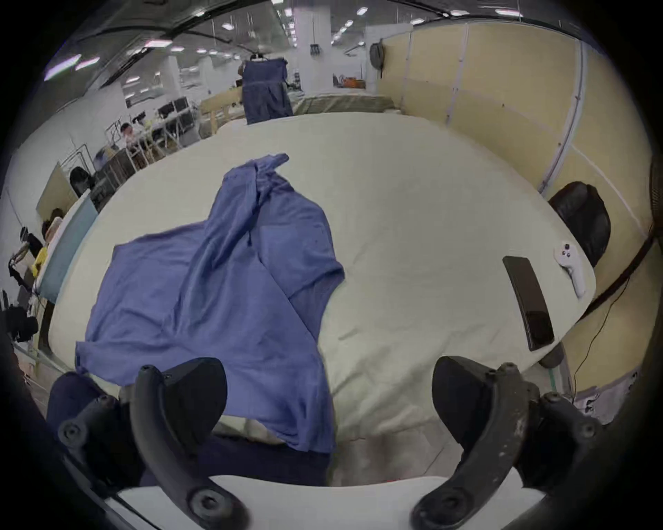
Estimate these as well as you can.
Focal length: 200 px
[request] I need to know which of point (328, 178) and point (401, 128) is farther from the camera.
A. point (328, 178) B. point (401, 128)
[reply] B
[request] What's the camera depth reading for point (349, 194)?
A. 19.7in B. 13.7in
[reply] B
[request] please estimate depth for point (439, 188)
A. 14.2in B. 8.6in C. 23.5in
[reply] A
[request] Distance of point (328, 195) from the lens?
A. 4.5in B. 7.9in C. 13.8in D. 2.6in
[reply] C
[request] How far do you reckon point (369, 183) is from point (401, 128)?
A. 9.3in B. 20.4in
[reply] B
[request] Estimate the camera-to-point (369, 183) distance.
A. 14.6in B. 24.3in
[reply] A
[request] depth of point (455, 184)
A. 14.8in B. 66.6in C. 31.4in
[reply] A
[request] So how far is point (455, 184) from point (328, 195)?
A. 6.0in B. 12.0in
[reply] B
